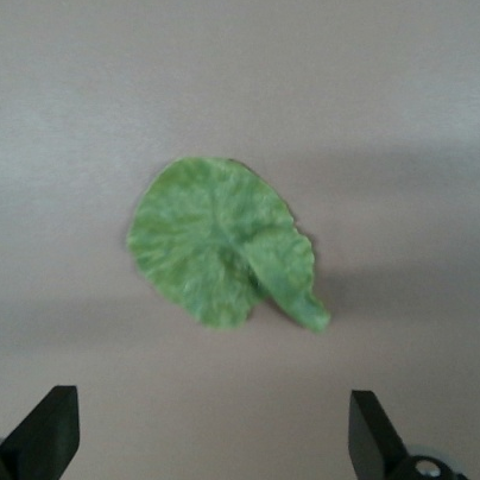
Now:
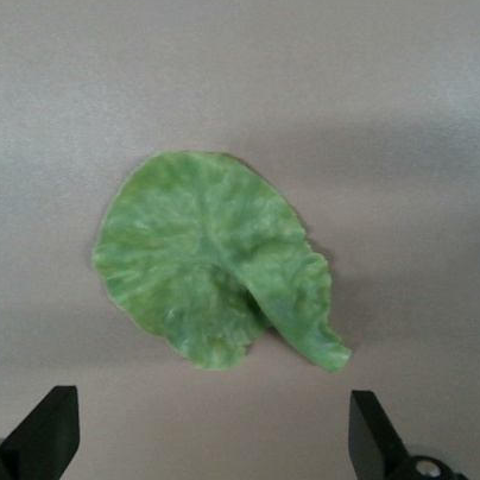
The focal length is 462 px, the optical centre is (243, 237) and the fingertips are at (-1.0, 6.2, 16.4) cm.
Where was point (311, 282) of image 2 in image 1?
[299, 258]
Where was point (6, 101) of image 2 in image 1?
[61, 118]
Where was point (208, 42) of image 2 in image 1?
[218, 73]
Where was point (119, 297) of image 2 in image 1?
[147, 272]
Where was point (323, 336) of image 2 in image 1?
[308, 302]
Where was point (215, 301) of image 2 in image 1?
[223, 276]
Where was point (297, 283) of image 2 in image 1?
[287, 259]
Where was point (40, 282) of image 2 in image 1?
[84, 260]
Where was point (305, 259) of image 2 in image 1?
[294, 241]
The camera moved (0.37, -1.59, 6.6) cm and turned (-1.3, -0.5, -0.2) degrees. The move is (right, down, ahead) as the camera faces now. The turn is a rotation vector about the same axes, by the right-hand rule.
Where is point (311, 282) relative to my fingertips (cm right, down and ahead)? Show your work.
Match in image 1: (299, 258)
Lens distortion: small
With the camera's turn undone = (299, 258) rotated by (1.3, 0.5, 0.2) degrees = (303, 248)
Disparity in y = 248 − 282 = -34 px
Pixels from centre = 248 − 237 = 11 px
Depth = (focal length × move down − pixels from centre × move ahead) / disparity = (462 × (-1.59) − 11 × 6.6) / (-34) = (-734.58 − 72.6) / (-34) = -807.18 / (-34) = 23.7 cm
Right of the camera = (x − centre x) × depth / focal length = (311 − 243) × 23.7 / 462 = 3.5 cm
Down from the camera = (y − centre y) × depth / focal length = (282 − 237) × 23.7 / 462 = 2.3 cm
From the fingertips = (right, down, depth) − fingertips = (3.5, 2.3, 23.7) − (-1.0, 6.2, 16.4) = (4.5, -3.9, 7.3) cm
Would the fingertips close on that exact spot? no
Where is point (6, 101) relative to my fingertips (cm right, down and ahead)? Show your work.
Match in image 1: (61, 118)
Lens distortion: small
With the camera's turn undone = (61, 118) rotated by (1.3, 0.5, 0.2) degrees = (65, 107)
Disparity in x = 65 − 6 = 59 px
Pixels from centre = 65 − 243 = -178 px
Depth = (focal length × move right − pixels from centre × move ahead) / disparity = (462 × 0.37 − (-178) × 6.6) / 59 = (170.94 − (-1174.8)) / 59 = 1345.74 / 59 = 22.8 cm
Right of the camera ≈ -11.9 cm
Down from the camera ≈ -6.8 cm
From the fingertips = (right, down, depth) − fingertips = (-11.9, -6.8, 22.8) − (-1.0, 6.2, 16.4) = (-10.9, -13.0, 6.4) cm
Would the fingertips close on that exact spot? no
